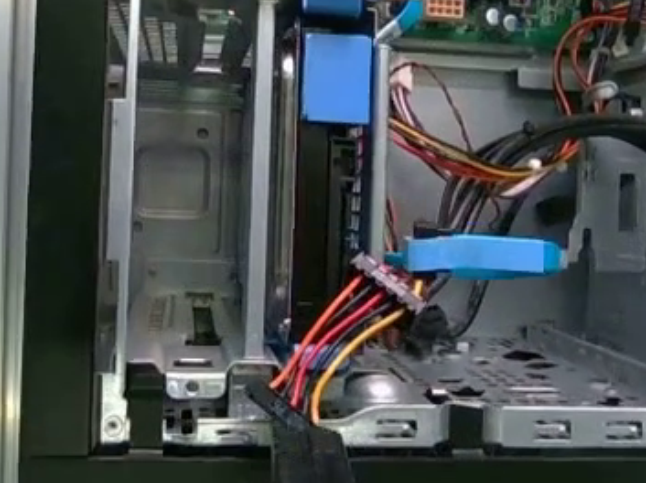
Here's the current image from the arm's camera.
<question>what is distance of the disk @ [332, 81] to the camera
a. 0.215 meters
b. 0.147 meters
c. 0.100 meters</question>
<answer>a.</answer>
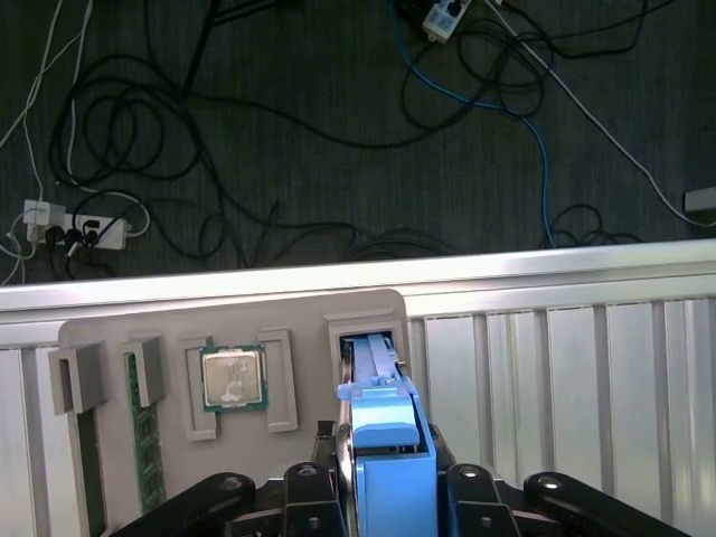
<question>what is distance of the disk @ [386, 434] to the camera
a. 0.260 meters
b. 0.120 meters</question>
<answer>b.</answer>
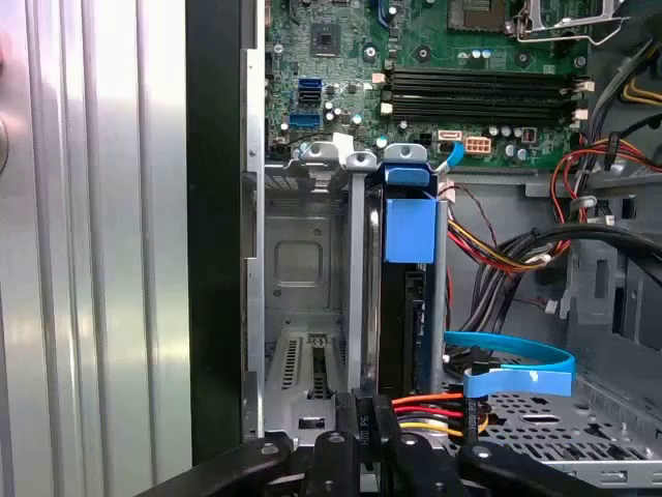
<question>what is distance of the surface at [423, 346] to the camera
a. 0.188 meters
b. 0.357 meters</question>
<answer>a.</answer>
